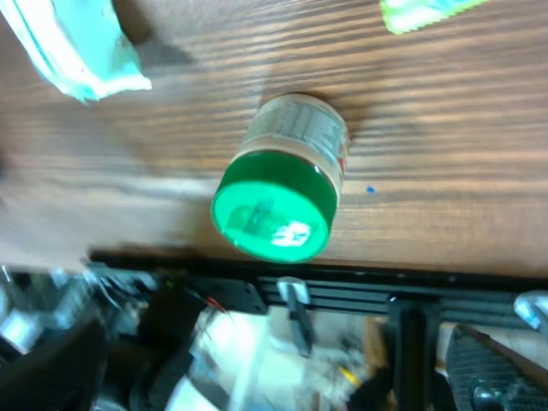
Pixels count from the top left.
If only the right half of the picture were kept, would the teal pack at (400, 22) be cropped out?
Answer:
no
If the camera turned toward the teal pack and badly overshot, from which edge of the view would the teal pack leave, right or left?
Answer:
left
